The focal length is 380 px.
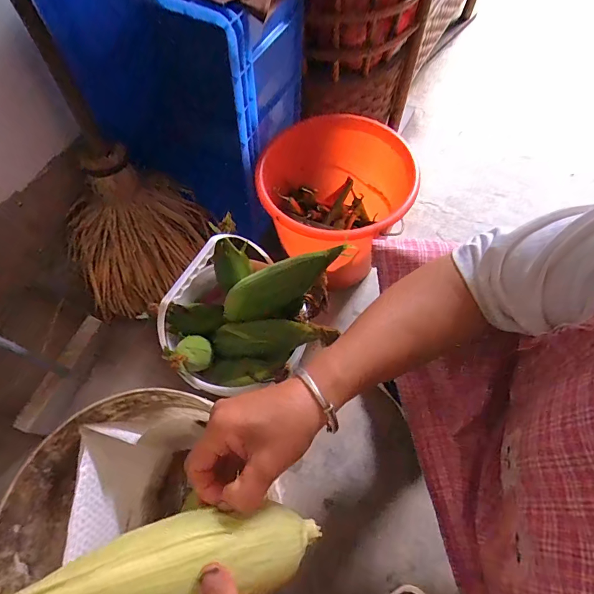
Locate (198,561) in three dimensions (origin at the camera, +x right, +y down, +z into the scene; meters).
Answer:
(-0.064, 0.173, 0.248)

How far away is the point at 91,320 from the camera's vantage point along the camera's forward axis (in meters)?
0.83

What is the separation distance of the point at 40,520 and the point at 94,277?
53.2 centimetres

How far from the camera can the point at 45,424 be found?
75.1cm

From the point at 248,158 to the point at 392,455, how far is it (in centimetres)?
64.6

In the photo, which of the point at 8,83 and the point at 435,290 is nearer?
the point at 435,290

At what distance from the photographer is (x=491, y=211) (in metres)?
0.99

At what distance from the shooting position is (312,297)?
59.7 centimetres

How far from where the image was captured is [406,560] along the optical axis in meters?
0.67

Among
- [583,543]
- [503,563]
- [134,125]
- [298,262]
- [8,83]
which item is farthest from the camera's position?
[134,125]

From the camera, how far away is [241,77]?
588 mm

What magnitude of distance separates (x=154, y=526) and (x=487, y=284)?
0.32 metres

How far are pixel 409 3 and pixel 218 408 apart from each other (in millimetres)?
796

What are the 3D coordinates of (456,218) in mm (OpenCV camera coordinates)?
(418, -206, 993)

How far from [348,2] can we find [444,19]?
1.897 ft

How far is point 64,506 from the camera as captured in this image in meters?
0.49

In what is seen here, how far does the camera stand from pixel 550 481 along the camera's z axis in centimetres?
26.5

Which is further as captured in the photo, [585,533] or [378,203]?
[378,203]

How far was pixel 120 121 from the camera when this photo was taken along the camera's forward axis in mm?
811

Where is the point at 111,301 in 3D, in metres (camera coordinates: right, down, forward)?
(-0.418, 0.009, 0.854)

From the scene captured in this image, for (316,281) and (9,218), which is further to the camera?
(9,218)

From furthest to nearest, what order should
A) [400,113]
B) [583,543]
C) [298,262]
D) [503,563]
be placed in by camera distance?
[400,113], [298,262], [503,563], [583,543]

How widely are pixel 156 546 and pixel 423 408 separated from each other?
36.0 cm
